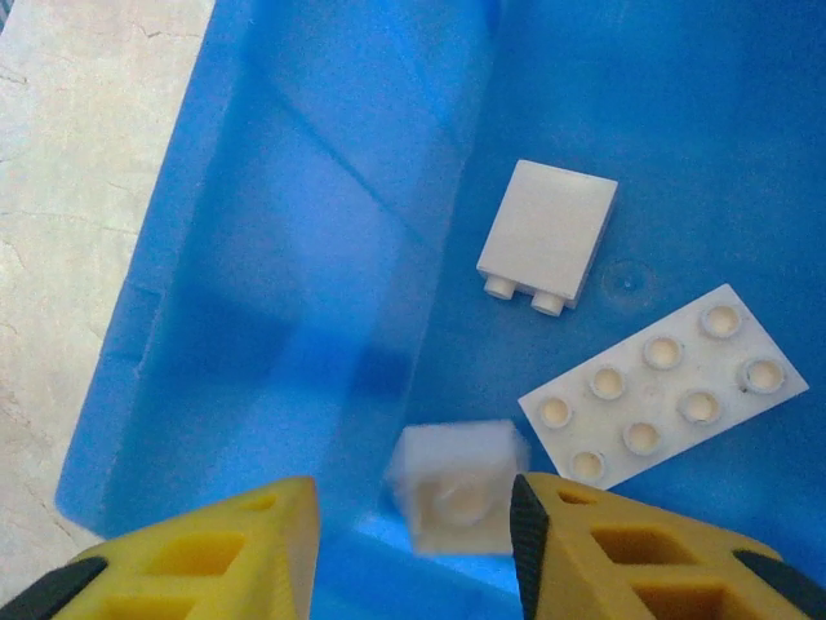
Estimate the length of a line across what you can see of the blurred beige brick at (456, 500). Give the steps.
Actual size ≈ 3.4 cm
Edges: (456, 555), (458, 424)
Apparent size = sqrt((458 - 456)^2 + (555 - 424)^2) = 131 px
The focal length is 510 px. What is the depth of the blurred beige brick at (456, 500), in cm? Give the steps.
Depth = focal length * actual size / apparent size = 510 * 3.4 / 131 = 13.2 cm
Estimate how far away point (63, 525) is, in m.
0.22
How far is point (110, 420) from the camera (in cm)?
7.9
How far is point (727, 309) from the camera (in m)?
0.13
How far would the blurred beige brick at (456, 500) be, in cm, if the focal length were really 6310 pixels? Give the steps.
Depth = focal length * actual size / apparent size = 6310 * 3.4 / 131 = 163.8 cm
